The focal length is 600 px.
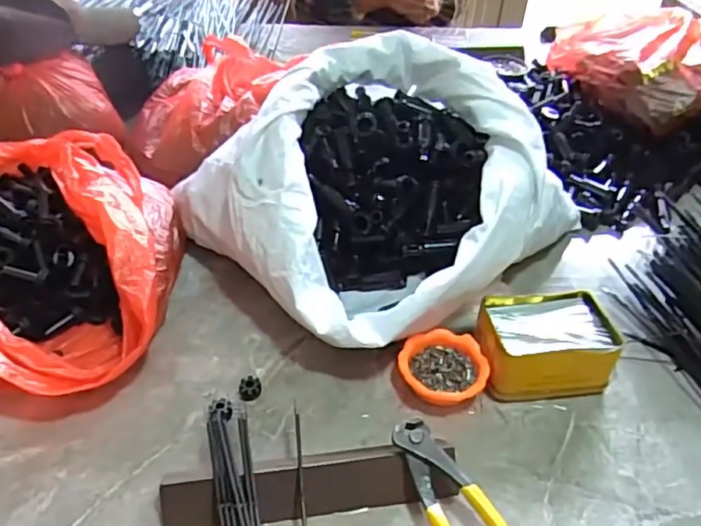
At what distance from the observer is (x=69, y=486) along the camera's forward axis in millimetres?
450

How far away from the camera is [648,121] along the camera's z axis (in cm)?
86.9

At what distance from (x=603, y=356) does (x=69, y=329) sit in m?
0.490

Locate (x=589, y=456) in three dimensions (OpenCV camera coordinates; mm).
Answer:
(197, 160, 494)

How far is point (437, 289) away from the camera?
1.685 ft

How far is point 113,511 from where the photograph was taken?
1.429 ft

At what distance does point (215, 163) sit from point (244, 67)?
0.864ft

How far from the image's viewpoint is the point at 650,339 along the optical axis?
606 mm

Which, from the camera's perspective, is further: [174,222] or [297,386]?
[174,222]

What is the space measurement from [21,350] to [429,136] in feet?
1.437

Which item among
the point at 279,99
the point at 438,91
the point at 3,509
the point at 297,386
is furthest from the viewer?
the point at 438,91

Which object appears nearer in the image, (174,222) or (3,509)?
(3,509)

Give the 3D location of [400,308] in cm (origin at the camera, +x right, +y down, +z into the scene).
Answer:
(4.3, 3.9, 51.8)

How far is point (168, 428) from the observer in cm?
49.4

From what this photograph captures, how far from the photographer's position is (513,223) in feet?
1.827

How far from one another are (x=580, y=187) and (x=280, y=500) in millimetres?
587

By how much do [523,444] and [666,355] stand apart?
20.0 centimetres

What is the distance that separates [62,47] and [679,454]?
2.819 feet

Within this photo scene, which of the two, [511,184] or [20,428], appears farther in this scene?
[511,184]

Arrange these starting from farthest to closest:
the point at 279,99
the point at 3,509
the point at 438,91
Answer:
the point at 438,91
the point at 279,99
the point at 3,509

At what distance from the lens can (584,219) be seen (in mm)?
756

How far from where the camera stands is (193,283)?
646 mm

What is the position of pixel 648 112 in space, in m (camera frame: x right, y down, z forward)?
(0.431, -0.217, 0.867)
